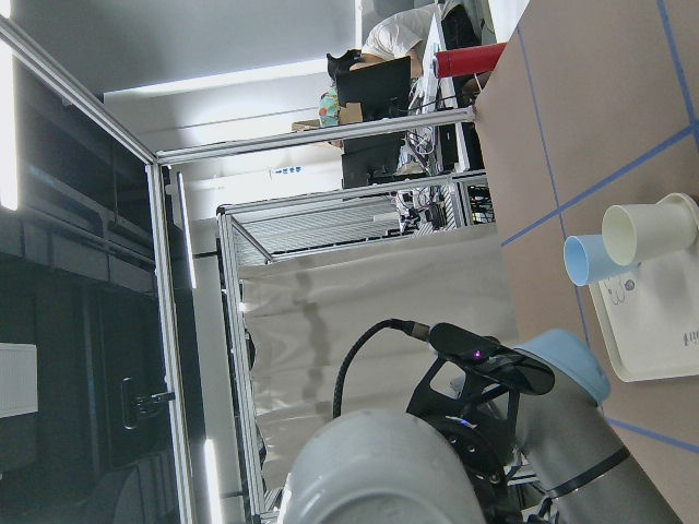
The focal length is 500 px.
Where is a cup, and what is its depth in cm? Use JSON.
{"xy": [585, 257], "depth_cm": 71.7}
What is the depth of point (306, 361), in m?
1.926
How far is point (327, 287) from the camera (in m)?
1.953
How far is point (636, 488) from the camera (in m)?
0.379
